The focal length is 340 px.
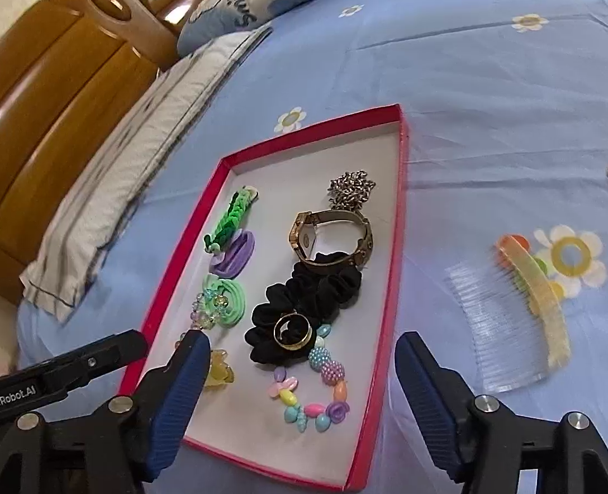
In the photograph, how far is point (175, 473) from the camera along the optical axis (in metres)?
0.200

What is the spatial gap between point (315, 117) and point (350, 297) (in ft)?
0.794

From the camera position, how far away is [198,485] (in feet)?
0.611

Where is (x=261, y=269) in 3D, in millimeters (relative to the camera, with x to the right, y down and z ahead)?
(-35, 18, 280)

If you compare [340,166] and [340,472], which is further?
[340,166]

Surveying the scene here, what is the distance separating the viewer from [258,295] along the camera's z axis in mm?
264

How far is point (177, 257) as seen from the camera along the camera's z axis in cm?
31.4

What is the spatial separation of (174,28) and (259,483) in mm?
1225

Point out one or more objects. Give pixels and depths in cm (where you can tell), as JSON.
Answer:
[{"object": "pastel bead bracelet", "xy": [314, 393]}, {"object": "gold ring", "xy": [293, 330]}, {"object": "wooden headboard", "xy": [40, 86], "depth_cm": 65.9}, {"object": "black scrunchie", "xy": [307, 299], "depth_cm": 21.3}, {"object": "gold watch", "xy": [331, 237], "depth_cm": 25.9}, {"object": "red-rimmed tray", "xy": [396, 248], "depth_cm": 19.7}]

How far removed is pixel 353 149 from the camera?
0.302 m

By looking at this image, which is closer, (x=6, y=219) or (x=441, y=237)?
(x=441, y=237)

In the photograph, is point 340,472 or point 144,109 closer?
point 340,472

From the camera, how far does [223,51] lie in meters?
0.655

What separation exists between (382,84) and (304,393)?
0.313 metres

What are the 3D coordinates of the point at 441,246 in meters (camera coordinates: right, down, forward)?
(0.087, 0.000, 0.205)

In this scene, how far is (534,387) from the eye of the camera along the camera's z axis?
128mm

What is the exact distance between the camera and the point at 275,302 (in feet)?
0.749

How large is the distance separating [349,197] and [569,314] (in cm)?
18.0
